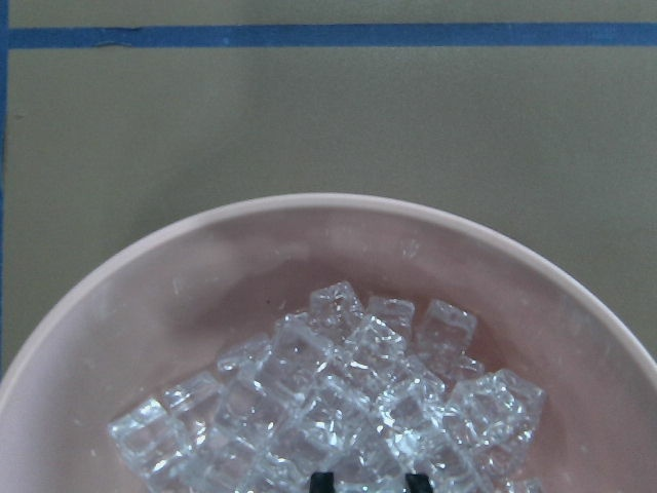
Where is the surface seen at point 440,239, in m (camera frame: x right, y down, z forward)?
(0.031, -0.001, 0.131)

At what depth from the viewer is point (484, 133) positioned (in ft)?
0.702

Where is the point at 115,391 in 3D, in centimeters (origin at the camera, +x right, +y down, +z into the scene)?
(-7.9, 5.4, 17.5)

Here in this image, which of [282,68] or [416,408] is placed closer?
[416,408]

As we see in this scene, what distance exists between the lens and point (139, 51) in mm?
225

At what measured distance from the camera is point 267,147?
22.1 centimetres

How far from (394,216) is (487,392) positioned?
8.7 centimetres

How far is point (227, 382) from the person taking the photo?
0.188 meters

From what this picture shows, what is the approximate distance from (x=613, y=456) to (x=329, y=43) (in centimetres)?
19.5

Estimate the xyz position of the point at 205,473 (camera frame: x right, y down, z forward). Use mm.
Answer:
(-46, 86, 178)

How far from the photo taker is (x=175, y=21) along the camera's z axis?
0.223 m

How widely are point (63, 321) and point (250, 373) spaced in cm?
7.3

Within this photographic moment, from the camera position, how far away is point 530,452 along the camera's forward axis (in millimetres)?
176

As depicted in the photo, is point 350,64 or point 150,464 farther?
point 350,64

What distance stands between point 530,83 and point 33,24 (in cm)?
23.6

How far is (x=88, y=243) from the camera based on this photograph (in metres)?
0.229

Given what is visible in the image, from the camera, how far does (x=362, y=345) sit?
0.180 m

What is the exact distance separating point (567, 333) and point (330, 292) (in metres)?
0.087

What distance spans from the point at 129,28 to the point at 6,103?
0.235 ft

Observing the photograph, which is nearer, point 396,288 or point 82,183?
point 396,288

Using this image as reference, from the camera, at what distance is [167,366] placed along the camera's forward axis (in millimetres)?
192
